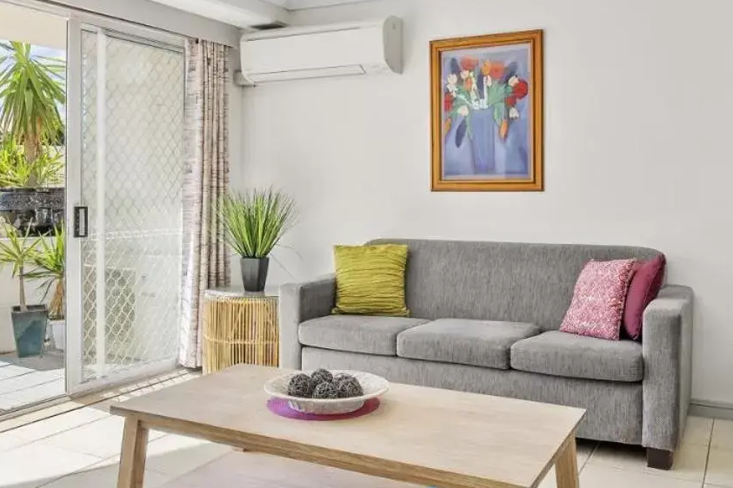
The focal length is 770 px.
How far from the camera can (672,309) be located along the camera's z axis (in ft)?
11.6

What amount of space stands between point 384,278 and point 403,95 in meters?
1.25

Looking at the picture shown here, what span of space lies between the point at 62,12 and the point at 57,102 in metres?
2.93

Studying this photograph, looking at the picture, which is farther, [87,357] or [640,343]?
[87,357]

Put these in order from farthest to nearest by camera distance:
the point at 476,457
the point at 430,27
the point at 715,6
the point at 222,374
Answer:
the point at 430,27, the point at 715,6, the point at 222,374, the point at 476,457

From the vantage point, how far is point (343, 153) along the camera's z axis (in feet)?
17.3

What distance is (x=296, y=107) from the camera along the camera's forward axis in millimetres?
5405

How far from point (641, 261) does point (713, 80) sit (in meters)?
1.07

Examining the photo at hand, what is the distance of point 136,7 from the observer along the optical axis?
15.2 feet

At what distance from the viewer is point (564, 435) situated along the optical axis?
98.7 inches

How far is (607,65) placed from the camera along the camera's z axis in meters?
4.40

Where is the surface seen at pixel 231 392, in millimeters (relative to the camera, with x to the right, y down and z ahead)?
(-520, 561, 2985)

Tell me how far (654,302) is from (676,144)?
104cm

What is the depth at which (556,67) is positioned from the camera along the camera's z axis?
454 cm

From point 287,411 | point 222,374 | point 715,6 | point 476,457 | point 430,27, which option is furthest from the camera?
point 430,27

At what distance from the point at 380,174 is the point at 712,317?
2.18 metres

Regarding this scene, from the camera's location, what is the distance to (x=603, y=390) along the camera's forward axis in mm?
3632

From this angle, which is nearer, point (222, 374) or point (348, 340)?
point (222, 374)

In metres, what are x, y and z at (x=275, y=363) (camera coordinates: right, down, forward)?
(-0.58, 0.74, 4.86)

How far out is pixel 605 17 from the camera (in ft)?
14.4

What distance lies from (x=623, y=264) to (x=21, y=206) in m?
5.08

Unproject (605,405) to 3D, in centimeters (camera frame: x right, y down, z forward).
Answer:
(110, 73, 363)

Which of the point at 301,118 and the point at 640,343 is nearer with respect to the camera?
the point at 640,343
